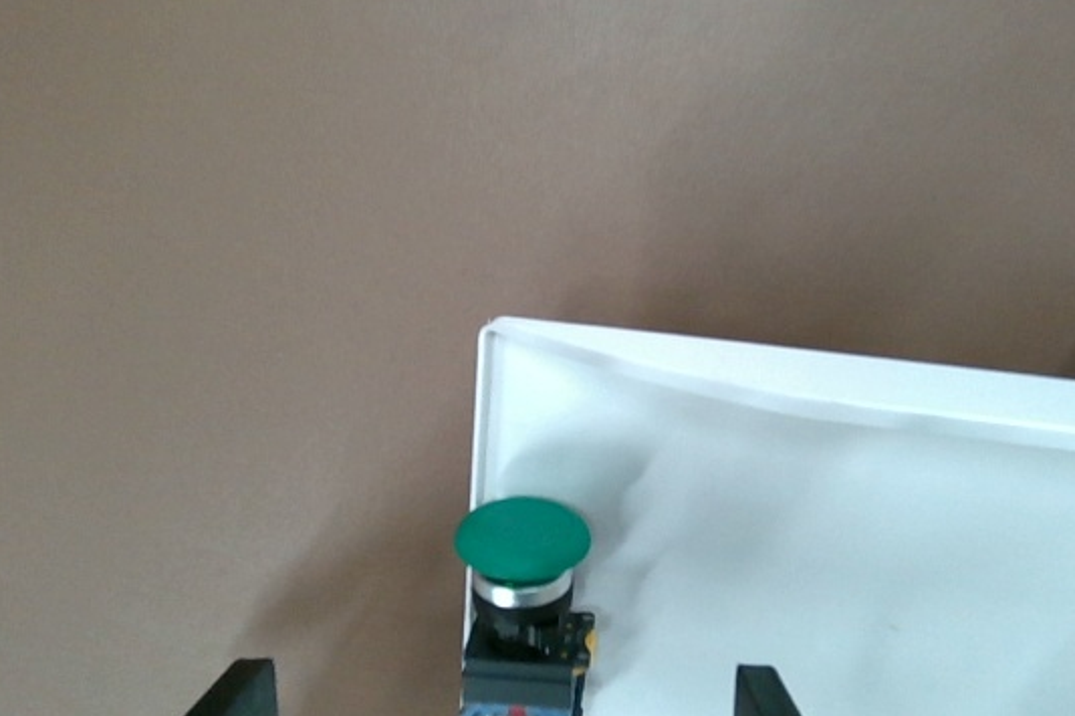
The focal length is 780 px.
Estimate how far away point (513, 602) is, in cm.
24.7
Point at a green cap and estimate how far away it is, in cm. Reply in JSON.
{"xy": [515, 539], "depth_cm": 24.6}
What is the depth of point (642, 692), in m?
0.290
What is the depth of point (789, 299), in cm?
28.9
